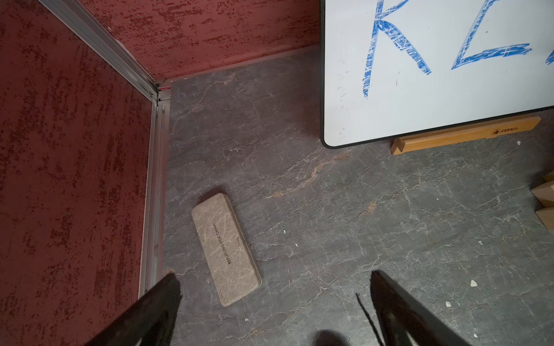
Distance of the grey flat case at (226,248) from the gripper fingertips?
244mm
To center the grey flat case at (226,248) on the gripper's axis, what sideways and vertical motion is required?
left by 79mm, down by 160mm
